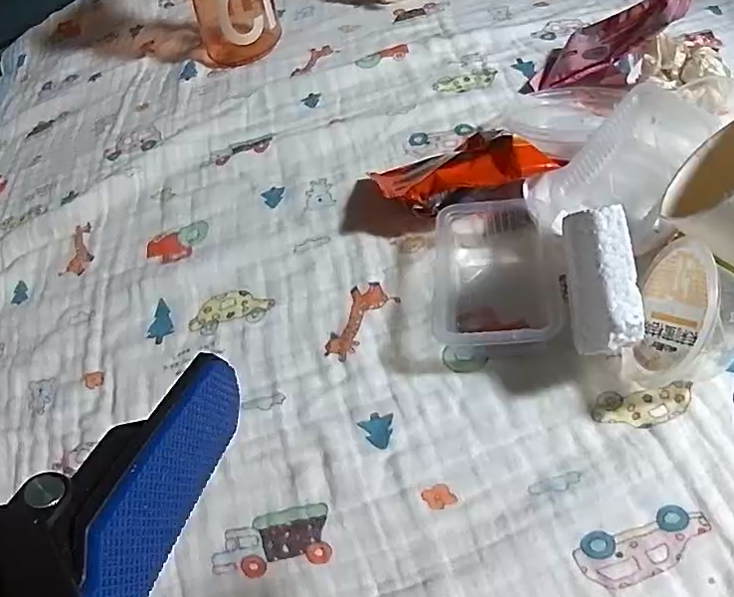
> Need the farther of the spot at pixel x=559, y=290 and the spot at pixel x=720, y=115 from the camera.
the spot at pixel x=720, y=115
> Need the farther of the spot at pixel x=444, y=119 and the spot at pixel x=338, y=304 from the camera.
the spot at pixel x=444, y=119
> Need the farther of the spot at pixel x=531, y=249 and the spot at pixel x=11, y=38 from the camera.
the spot at pixel x=11, y=38
> What is the distance between the camera and the spot at pixel x=413, y=167? Roughly is fine.
36 cm
